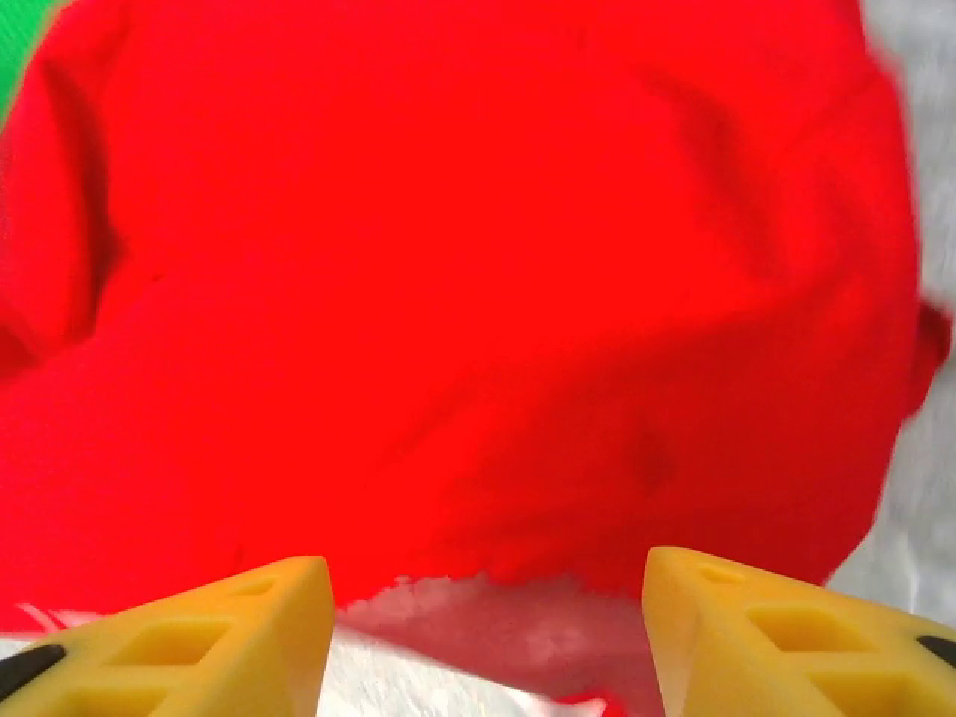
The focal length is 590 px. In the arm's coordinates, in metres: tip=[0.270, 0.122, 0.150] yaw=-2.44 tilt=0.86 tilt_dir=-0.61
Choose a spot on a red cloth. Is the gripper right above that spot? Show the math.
Red cloth: at (516, 290)
Where the gripper would land: (578, 583)
Offset right in the picture ≈ -0.012 m
Offset up in the picture ≈ 0.096 m
Picture right, in the arm's axes = (cos(yaw), sin(yaw)) = (cos(-2.44), sin(-2.44)) = (-0.764, -0.645)
Picture up, in the arm's axes = (-sin(yaw), cos(yaw)) = (0.645, -0.764)
Move = offset right × picture right + offset up × picture up = -0.012 × (-0.764, -0.645) + 0.096 × (0.645, -0.764) = (0.071, -0.066) m
Target = tip + move = (0.270, 0.122) + (0.071, -0.066) = (0.341, 0.056) m
Length of the move = √(0.071² + (-0.066)²) = 0.097 m
Lined up (within 0.02 m)? 0.097 ≥ 0.02, so no
